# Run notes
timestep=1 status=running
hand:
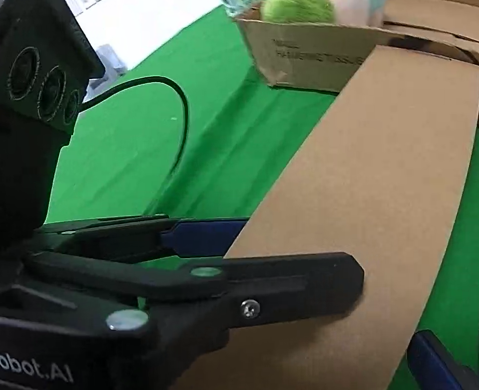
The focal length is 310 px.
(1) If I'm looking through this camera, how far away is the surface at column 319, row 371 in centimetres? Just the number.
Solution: 9.3
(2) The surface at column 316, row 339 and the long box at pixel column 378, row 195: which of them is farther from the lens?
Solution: long box at pixel column 378, row 195
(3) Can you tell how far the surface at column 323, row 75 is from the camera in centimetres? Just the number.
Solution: 25.4
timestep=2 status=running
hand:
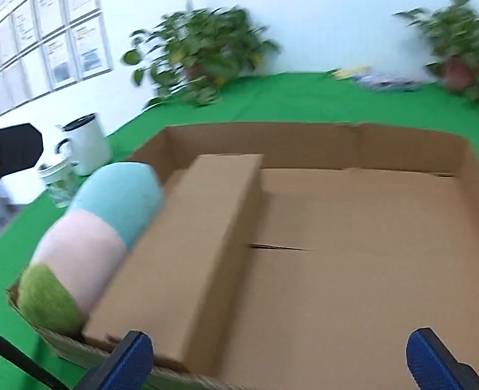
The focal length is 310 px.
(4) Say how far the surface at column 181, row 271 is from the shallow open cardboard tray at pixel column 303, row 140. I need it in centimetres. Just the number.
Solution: 29.0
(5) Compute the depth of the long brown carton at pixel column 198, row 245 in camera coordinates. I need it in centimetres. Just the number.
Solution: 24.6
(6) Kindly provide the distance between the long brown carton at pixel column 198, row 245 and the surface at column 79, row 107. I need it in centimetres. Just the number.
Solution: 180.5
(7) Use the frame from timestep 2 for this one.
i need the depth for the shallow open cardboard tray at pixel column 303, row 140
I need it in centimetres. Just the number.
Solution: 44.0
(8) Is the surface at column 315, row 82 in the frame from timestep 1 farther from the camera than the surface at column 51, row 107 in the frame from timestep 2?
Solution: No.
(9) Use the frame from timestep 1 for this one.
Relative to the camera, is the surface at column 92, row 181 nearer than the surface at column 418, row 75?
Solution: No.
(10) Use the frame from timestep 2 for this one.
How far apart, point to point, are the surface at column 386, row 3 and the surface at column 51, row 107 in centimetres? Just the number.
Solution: 197.1
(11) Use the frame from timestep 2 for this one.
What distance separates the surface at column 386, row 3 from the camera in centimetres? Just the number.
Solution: 93.9
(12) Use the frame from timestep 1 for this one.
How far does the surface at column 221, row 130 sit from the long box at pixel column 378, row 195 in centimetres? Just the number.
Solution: 18.4
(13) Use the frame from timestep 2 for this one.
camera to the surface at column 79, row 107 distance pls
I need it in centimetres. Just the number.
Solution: 165.8
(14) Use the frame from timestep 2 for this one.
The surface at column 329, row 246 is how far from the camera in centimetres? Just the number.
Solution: 31.6
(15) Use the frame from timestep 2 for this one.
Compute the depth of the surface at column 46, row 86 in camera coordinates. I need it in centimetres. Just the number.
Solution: 164.9
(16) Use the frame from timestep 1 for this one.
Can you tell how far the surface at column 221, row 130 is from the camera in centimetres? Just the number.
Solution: 28.2
